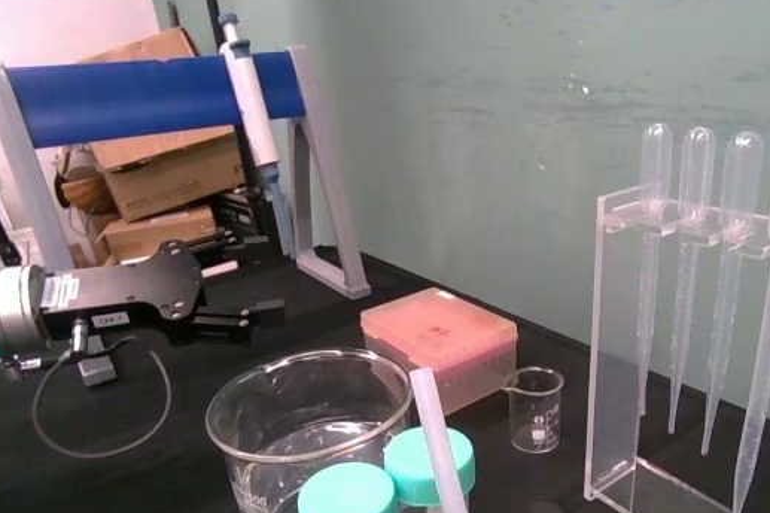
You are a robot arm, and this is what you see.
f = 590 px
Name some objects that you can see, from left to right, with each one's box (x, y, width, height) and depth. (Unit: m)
- cardboard box: [83, 28, 149, 142]; 1.584 m
- cardboard box: [88, 212, 31, 53]; 1.901 m
- cardboard box: [100, 206, 116, 56]; 1.634 m
- cardboard box: [104, 133, 140, 89]; 1.713 m
- pink plastic box: [360, 288, 158, 127]; 0.445 m
- small glass beaker: [503, 367, 61, 86]; 0.382 m
- plastic transfer pipette: [637, 124, 36, 291]; 0.261 m
- plastic transfer pipette: [667, 127, 49, 307]; 0.246 m
- plastic transfer pipette: [701, 131, 63, 324]; 0.225 m

